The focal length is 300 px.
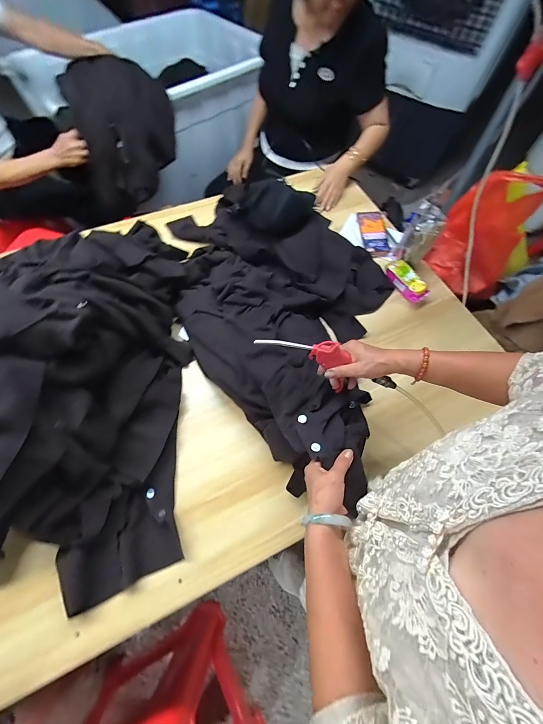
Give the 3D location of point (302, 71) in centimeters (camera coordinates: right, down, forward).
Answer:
(9.2, -85.3, 86.8)

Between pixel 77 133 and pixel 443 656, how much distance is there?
1.392 m

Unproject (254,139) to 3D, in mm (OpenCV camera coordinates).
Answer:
(-69, -889, 1183)

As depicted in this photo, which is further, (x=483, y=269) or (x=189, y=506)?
(x=483, y=269)

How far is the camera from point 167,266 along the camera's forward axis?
70.0cm

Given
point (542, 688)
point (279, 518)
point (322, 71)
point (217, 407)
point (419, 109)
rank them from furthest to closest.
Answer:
point (419, 109), point (322, 71), point (217, 407), point (279, 518), point (542, 688)

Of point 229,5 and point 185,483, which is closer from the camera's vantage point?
point 185,483

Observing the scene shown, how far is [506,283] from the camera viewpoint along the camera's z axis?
895 millimetres

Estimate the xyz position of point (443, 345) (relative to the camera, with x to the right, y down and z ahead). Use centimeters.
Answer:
(44.3, -4.3, 76.0)

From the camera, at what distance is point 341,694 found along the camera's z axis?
0.945 ft

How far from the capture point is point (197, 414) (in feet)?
2.219

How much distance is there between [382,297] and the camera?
2.698ft

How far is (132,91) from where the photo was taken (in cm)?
93.9

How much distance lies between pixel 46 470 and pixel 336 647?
18.94 inches

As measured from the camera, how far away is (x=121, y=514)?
561mm

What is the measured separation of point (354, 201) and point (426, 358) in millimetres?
759

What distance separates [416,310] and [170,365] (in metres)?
0.660

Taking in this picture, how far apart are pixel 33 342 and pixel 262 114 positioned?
1.078 metres

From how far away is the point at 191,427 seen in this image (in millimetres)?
668

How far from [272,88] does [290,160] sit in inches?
9.01

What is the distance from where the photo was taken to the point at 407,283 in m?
0.799

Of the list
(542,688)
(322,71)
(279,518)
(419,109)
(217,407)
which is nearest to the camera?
(542,688)

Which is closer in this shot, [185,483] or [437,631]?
[437,631]
